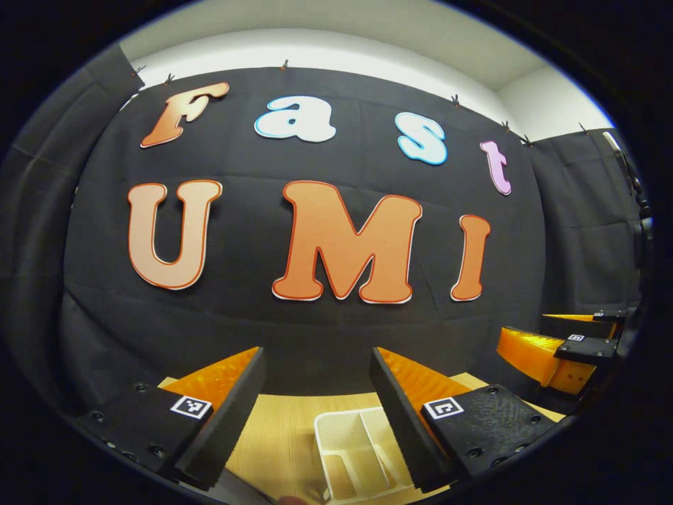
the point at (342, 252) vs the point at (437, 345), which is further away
the point at (437, 345)
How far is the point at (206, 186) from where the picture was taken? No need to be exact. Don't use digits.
forty-eight centimetres
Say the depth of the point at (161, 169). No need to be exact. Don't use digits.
forty-five centimetres
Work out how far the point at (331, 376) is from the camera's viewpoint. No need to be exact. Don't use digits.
fifty-nine centimetres
